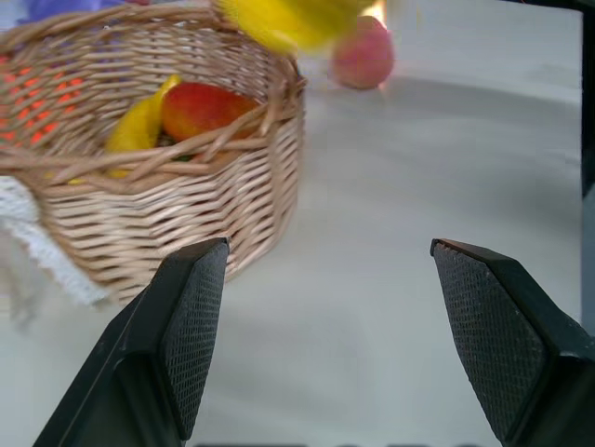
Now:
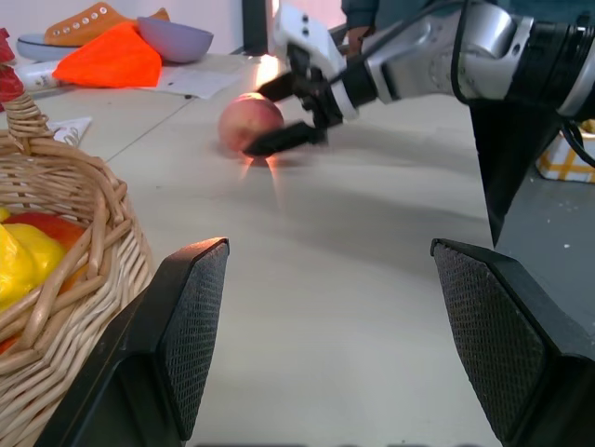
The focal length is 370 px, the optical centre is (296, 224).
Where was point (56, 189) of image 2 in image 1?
[227, 63]
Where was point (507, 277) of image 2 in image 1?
on the gripper
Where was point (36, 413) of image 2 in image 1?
[248, 195]
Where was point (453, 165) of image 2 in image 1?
[553, 103]
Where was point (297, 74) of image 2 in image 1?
out of view
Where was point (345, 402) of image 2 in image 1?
hidden
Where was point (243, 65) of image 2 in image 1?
out of view
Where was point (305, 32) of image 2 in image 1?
out of view
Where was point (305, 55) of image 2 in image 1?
out of view
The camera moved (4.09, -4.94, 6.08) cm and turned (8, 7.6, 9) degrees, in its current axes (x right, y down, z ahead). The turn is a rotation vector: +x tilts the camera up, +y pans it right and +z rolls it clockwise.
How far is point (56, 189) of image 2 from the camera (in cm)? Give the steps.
Match in image 1: (227, 63)
Lens distortion: small
Corrected for the turn = (227, 63) rotated by (-8, -7.6, -9) degrees = (159, 133)
Parallax in x = 159 - 56 = 103 px
Pixels from centre = 159 - 296 = -137 px
Depth = (focal length · move right - pixels from centre · move ahead) / parallax = (370 · 4.09 - (-137) · 6.08) / 103 = (1513.3 - (-832.96)) / 103 = 2346.26 / 103 = 22.8 cm
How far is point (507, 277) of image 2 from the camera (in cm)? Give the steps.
Match in image 1: it moves with the camera, so can't triangulate
Depth ≈ 7.2 cm
